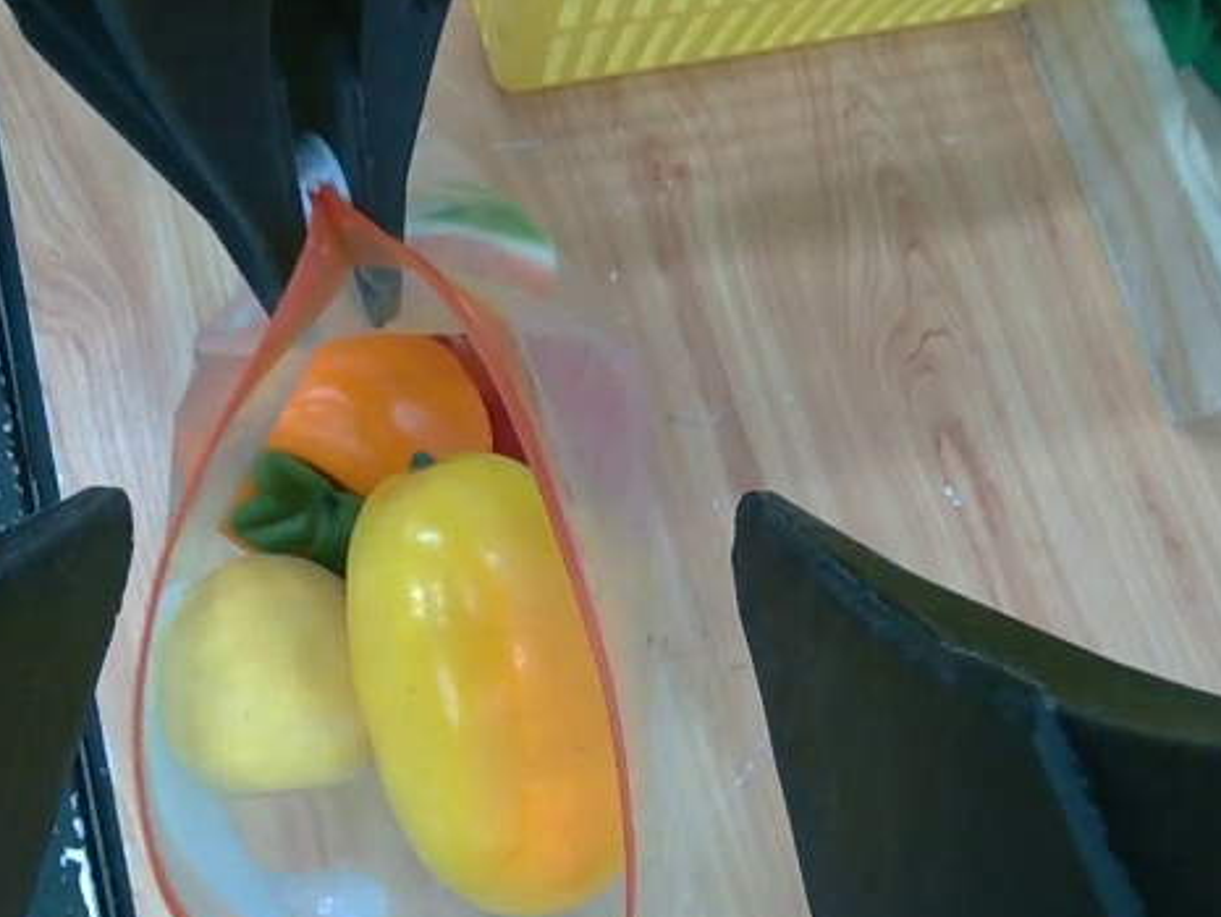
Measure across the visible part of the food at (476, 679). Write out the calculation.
Physical size ≈ 10.4 cm
Endpoints: (415, 472), (545, 914)
Size in the image = sqrt((545 - 415)^2 + (914 - 472)^2) = 461 px
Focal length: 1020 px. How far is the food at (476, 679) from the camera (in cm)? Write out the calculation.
Depth = focal length * physical size / size in the image = 1020 * 10.4 / 461 = 23.0 cm
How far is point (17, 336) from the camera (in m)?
0.40
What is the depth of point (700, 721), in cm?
39.3
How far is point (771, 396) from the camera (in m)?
0.43
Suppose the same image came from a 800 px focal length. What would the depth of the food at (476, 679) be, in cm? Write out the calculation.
Depth = focal length * physical size / size in the image = 800 * 10.4 / 461 = 18.0 cm
